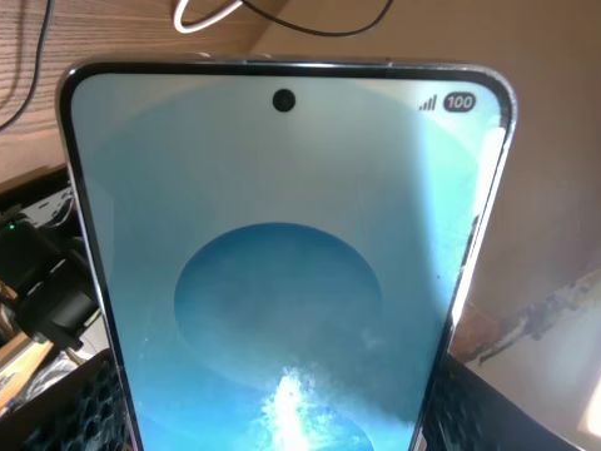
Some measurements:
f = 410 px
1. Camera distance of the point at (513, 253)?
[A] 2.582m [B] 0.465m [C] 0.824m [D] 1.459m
[C]
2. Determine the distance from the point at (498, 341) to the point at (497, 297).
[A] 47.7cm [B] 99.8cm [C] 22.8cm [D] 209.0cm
[D]
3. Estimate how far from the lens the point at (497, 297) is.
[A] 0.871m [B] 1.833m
[A]
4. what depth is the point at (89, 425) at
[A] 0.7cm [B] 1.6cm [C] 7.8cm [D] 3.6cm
[C]
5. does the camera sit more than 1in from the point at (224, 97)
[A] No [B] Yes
[B]
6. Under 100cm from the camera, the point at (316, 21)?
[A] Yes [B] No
[A]
